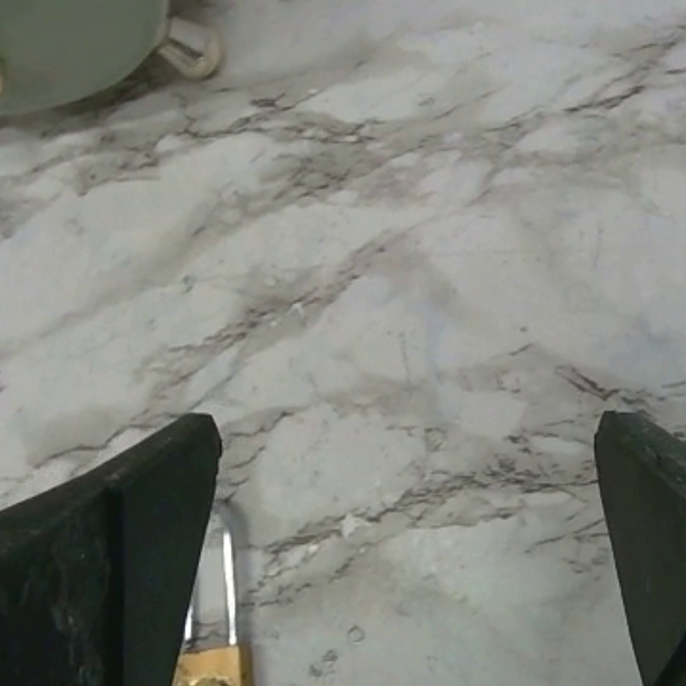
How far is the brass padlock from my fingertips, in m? about 0.164 meters
